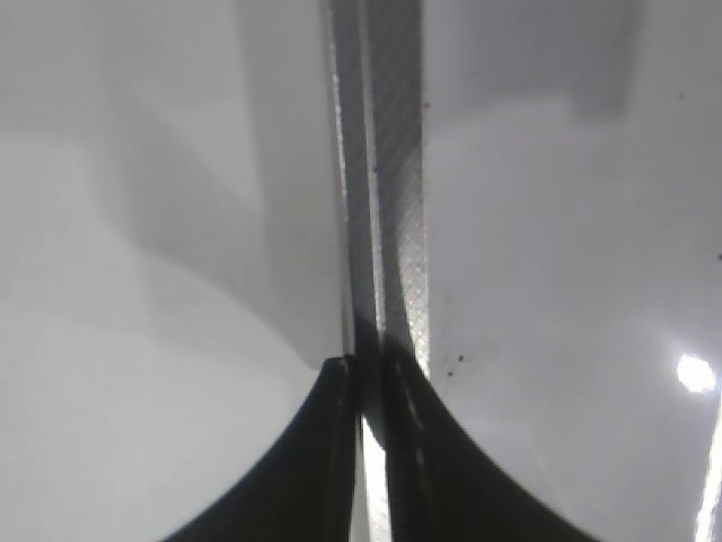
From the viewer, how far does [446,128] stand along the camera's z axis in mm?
101

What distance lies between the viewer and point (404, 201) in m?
0.106

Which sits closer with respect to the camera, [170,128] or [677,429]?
[170,128]

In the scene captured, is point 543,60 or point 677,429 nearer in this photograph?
point 543,60

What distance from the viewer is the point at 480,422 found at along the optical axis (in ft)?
0.417

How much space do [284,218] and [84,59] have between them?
43mm

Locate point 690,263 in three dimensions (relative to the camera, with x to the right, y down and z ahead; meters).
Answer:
(0.069, 0.002, 0.117)

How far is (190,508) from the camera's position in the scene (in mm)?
128

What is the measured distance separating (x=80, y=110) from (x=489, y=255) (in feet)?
0.261

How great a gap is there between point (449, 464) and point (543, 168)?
58 mm

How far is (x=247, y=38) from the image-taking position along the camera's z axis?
9.4cm

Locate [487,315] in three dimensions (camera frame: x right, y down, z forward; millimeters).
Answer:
(27, 13, 116)

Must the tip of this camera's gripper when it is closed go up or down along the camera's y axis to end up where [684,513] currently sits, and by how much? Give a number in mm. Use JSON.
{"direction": "down", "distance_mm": 33}

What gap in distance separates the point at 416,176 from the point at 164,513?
0.094m

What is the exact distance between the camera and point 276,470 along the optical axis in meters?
0.076

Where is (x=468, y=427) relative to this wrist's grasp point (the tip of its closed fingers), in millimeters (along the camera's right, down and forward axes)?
(22, 5, 8)

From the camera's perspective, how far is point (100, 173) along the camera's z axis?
0.100 metres

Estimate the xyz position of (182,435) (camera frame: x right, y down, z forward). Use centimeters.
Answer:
(-3.9, 4.0, 12.1)

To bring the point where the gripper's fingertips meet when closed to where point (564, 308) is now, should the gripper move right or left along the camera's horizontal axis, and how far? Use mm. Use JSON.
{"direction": "right", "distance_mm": 40}

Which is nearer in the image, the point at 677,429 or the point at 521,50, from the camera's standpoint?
the point at 521,50

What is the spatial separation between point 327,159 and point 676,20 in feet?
0.215

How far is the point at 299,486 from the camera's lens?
72 millimetres

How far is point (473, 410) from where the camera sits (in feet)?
0.412

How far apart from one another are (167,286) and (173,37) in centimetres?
4.6

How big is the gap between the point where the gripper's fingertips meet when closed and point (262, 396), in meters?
0.024
